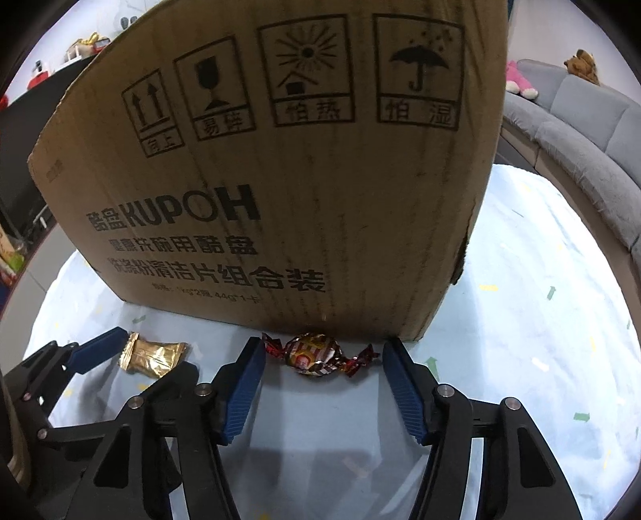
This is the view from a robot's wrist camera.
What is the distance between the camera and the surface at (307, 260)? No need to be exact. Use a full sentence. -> The range from the camera to the surface at (307, 260) is 8cm.
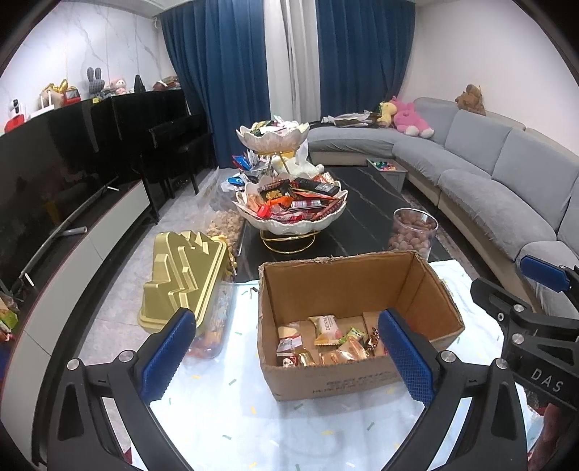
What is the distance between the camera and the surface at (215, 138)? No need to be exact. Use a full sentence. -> The range from the camera to the surface at (215, 138) is 227cm.
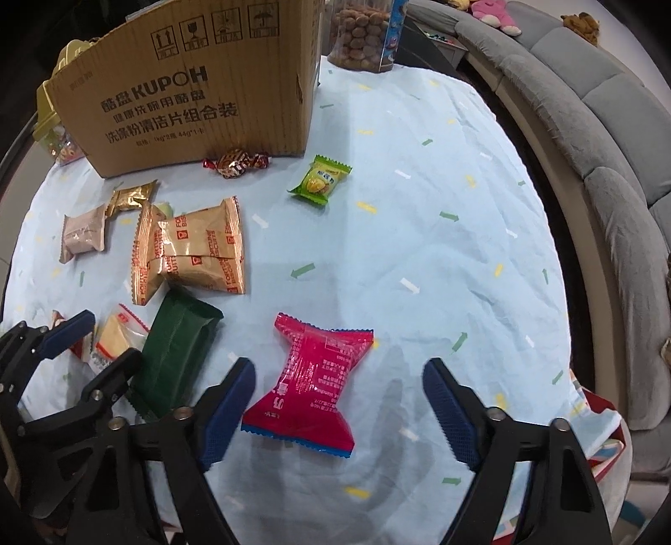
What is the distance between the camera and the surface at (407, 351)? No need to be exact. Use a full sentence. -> The range from the camera to the surface at (407, 351) is 15cm.
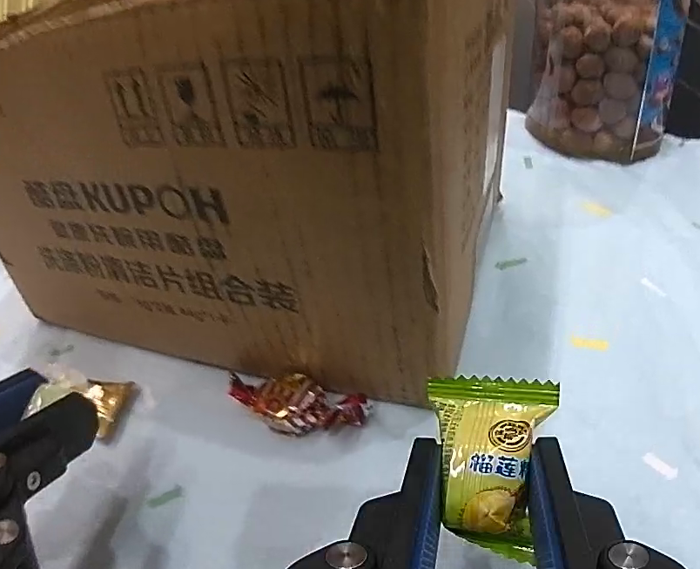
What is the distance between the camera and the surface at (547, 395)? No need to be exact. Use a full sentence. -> The range from the camera to the surface at (547, 395) is 11cm.
